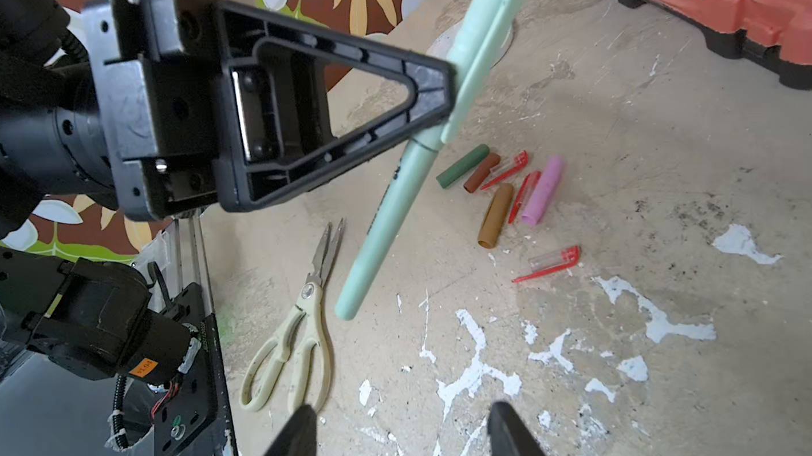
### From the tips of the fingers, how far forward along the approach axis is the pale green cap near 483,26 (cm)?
7.0 centimeters

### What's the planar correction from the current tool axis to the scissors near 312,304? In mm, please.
80 millimeters left, then 162 millimeters down

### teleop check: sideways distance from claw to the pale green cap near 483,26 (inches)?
1.1 inches right

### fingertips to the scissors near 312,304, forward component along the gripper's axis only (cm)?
23.5 centimeters

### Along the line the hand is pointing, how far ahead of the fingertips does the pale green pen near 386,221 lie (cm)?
6.6 centimeters

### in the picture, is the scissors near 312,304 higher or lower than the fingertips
higher

